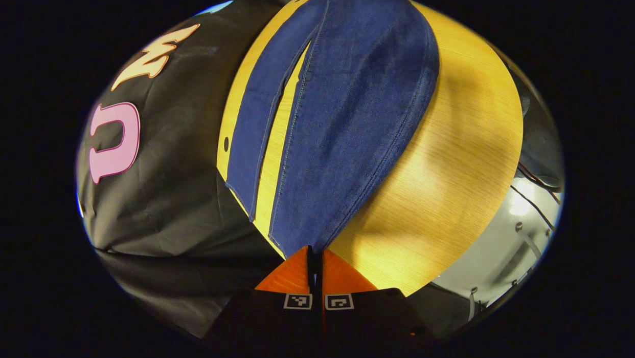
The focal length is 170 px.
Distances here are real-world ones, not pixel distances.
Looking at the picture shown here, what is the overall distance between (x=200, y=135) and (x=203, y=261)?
0.564 meters

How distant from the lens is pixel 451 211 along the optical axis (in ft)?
0.329

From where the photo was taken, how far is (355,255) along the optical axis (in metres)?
0.169

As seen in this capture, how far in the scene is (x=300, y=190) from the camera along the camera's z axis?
0.217 meters

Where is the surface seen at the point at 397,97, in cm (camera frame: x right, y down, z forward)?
(6.9, -8.1, 11.4)

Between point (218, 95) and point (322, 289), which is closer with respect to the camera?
point (322, 289)

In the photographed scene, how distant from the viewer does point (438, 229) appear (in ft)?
0.355

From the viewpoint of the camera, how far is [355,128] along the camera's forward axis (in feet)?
0.491

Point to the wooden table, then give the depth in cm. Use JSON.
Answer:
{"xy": [451, 166], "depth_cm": 10.0}

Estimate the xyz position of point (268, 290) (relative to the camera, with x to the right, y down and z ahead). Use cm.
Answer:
(-2.9, 7.3, 7.1)

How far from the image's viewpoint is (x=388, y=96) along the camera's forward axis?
120mm

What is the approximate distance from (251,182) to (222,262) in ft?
1.537

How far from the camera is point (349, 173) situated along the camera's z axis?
0.158m

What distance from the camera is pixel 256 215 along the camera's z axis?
342 mm

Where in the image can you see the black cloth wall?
[160,191]

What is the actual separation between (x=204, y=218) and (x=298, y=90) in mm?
662

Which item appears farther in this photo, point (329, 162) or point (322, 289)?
point (329, 162)

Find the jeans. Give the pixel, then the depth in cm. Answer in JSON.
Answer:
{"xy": [343, 130], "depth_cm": 16.0}

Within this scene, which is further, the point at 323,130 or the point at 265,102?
the point at 265,102

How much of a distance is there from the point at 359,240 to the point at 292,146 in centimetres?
16.2
